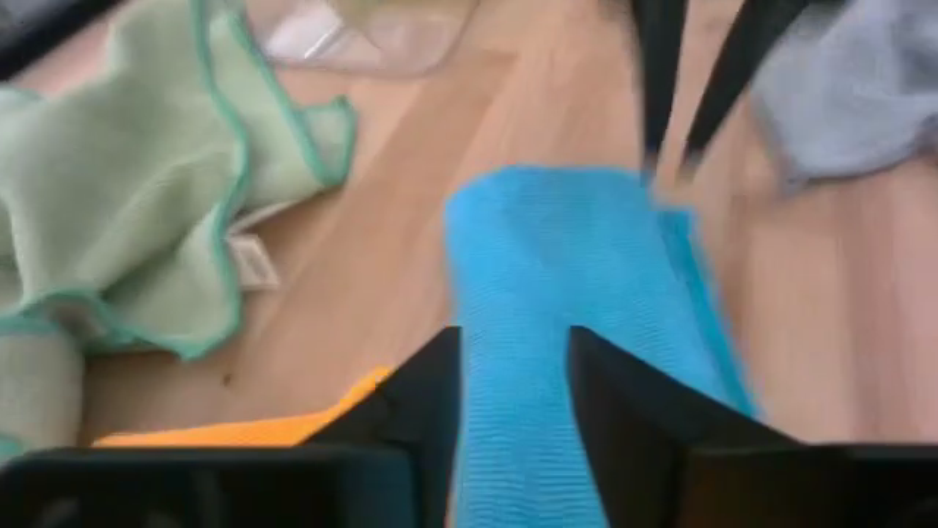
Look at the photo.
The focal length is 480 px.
Relative to my fingers, the white tag at (258, 276) is on my left.
For the fingertips to be even with the white tag at (258, 276), the arm must advance 0.099 m.
For alignment with the bright green towel at (173, 147), the direction of travel is left.
To grasp the blue towel at (572, 254), the jaws have to slide right.
